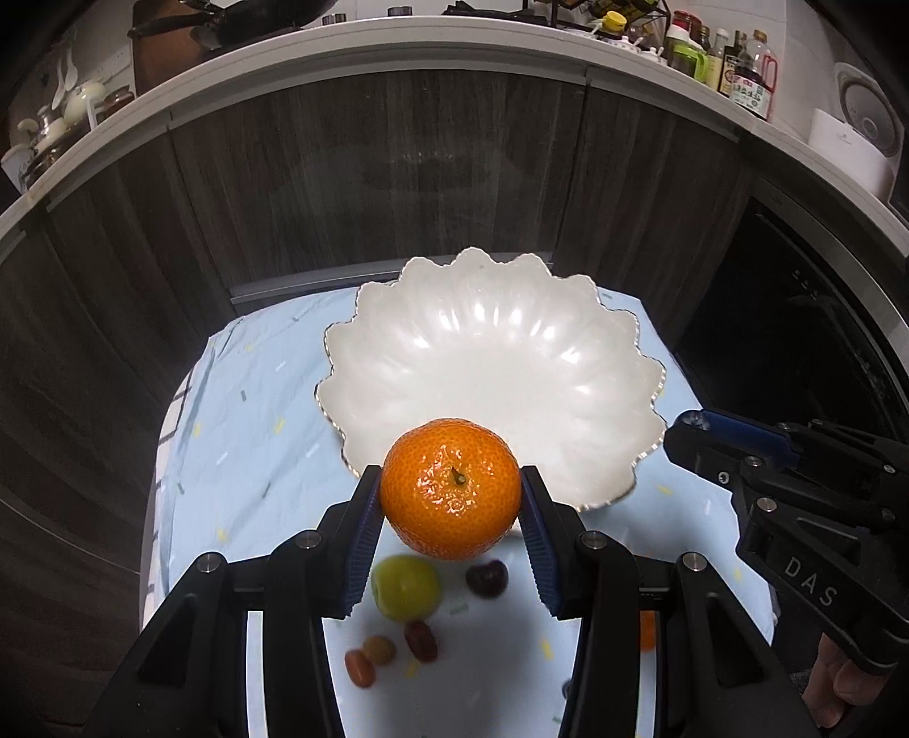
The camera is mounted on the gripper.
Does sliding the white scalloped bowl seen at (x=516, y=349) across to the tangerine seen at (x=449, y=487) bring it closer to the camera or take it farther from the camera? closer
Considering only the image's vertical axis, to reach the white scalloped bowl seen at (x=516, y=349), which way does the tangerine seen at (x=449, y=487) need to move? up
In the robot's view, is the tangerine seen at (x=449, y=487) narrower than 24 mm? no
